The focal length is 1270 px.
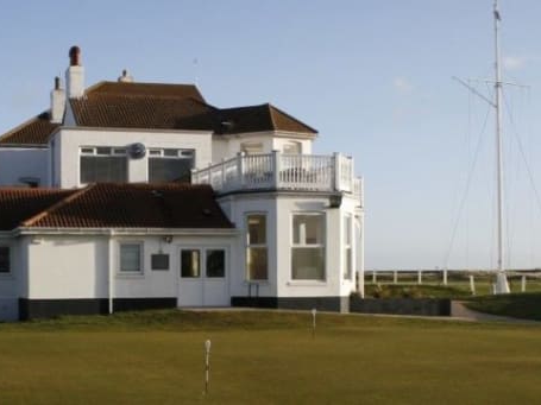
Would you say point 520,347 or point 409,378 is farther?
point 520,347

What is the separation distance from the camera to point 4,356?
20.5 m

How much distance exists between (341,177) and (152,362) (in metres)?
16.3

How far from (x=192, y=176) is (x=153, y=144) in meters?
3.37

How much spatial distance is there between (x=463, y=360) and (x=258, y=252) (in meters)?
14.7

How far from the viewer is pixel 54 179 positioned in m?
42.4

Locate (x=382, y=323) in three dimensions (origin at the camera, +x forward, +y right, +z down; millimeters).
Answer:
(30595, 2673, 2909)

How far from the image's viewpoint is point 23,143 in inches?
1875

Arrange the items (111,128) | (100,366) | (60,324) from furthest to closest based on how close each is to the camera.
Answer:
(111,128)
(60,324)
(100,366)

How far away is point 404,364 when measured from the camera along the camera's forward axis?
1945 centimetres

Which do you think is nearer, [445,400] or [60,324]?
[445,400]

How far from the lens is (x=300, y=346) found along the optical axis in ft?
75.8

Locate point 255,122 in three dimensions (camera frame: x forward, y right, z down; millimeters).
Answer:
(44056, -539, -2770)

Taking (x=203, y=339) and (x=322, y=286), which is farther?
(x=322, y=286)

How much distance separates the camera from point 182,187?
36.6 meters

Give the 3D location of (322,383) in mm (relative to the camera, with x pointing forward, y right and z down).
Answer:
(16641, 682, 2365)

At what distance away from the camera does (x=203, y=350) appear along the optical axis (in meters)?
21.6

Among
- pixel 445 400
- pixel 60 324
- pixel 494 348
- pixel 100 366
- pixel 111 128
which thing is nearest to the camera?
pixel 445 400

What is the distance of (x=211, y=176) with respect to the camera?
37.5m

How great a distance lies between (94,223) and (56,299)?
7.33 feet

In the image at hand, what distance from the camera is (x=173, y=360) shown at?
1968 cm

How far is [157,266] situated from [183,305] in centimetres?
128

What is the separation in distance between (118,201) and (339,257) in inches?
248
